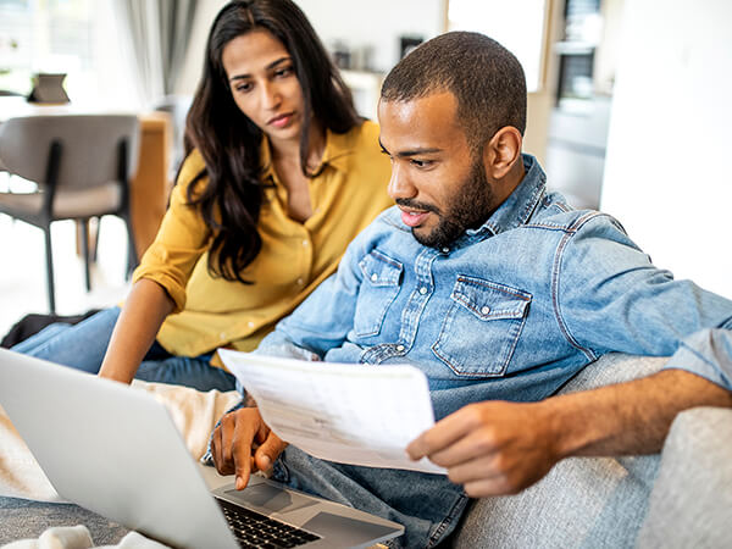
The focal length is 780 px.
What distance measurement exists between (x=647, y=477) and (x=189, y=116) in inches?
51.3

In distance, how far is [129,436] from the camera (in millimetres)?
850

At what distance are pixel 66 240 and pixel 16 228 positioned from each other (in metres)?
0.45

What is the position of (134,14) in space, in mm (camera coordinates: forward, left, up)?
(6505, 1899, 2141)

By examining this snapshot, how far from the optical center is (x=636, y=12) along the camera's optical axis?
3110mm

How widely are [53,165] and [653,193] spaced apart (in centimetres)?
248

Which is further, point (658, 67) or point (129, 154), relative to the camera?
point (129, 154)

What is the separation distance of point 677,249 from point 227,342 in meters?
1.97

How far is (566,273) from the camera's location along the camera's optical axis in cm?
102

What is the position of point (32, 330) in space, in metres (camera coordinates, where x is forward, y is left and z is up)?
(1.96, 0.82, -0.14)

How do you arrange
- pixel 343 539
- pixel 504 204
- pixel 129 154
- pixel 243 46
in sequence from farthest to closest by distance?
pixel 129 154
pixel 243 46
pixel 504 204
pixel 343 539

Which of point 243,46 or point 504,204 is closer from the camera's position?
point 504,204

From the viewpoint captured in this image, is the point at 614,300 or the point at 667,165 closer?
the point at 614,300

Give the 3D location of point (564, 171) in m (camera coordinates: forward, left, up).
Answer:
(6.49, -1.65, 0.86)

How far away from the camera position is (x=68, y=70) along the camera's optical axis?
6647 millimetres

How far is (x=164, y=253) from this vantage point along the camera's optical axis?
1645 millimetres

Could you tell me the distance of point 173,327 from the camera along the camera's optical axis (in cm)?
187

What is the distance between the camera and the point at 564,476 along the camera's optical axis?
1.05 m

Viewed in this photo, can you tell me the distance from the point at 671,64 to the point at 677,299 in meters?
2.34

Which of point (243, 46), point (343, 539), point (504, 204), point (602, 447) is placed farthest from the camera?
point (243, 46)

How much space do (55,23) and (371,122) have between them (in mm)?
5508

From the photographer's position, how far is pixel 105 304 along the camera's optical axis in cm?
375

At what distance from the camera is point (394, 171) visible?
46.1 inches
